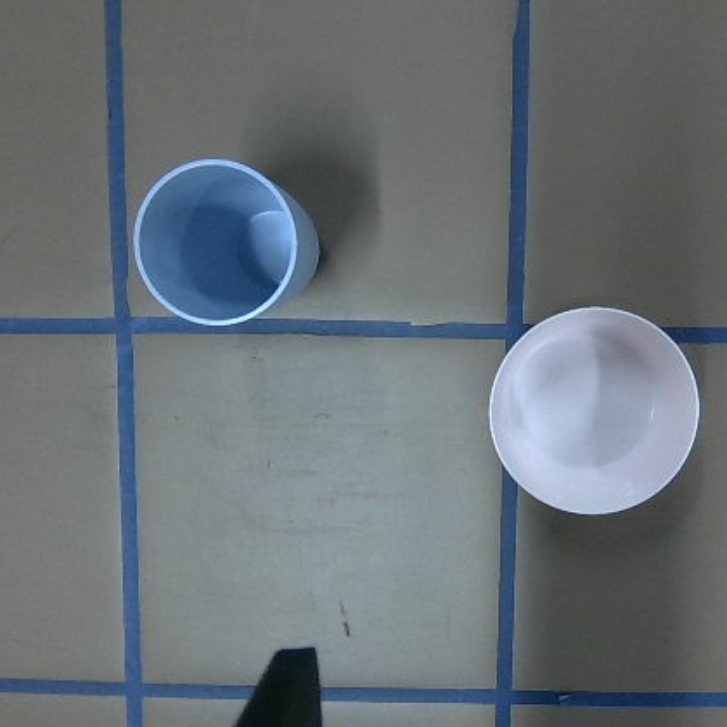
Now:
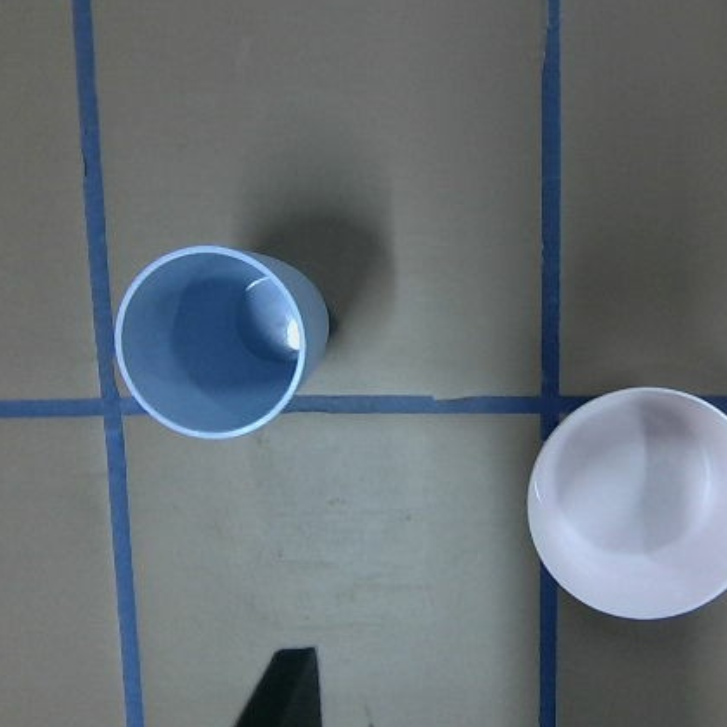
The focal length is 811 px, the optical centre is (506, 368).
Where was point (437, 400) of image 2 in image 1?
[414, 326]
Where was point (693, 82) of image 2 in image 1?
[642, 47]
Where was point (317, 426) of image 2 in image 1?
[307, 346]
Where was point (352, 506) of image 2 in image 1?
[335, 420]
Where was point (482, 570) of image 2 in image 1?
[450, 482]
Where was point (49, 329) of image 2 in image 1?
[71, 253]
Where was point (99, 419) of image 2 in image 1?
[111, 337]
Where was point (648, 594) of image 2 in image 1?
[596, 498]
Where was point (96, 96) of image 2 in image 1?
[122, 47]
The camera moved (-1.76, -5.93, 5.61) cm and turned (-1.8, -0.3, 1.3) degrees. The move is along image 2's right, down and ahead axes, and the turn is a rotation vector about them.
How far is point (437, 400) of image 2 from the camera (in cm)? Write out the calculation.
Match in image 1: (414, 326)
Lens distortion: small
Without the rotation = (414, 326) rotated by (1.8, 0.3, -1.3) degrees = (417, 302)
Disparity in y = 302 − 400 = -98 px
Pixels from centre = 302 − 368 = -66 px
Depth = (focal length × move down − pixels from centre × move ahead) ÷ disparity = (811 × (-5.93) − (-66) × 5.61) ÷ (-98) = (-4809.23 − (-370.26)) ÷ (-98) = -4438.97 ÷ (-98) = 45.3 cm
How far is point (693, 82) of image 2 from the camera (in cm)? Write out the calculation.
Match in image 1: (642, 47)
Lens distortion: small
Without the rotation = (642, 47) rotated by (1.8, 0.3, -1.3) degrees = (640, 14)
Disparity in y = 14 − 82 = -68 px
Pixels from centre = 14 − 368 = -354 px
Depth = (focal length × move down − pixels from centre × move ahead) ÷ disparity = (811 × (-5.93) − (-354) × 5.61) ÷ (-68) = (-4809.23 − (-1985.94)) ÷ (-68) = -2823.29 ÷ (-68) = 41.5 cm
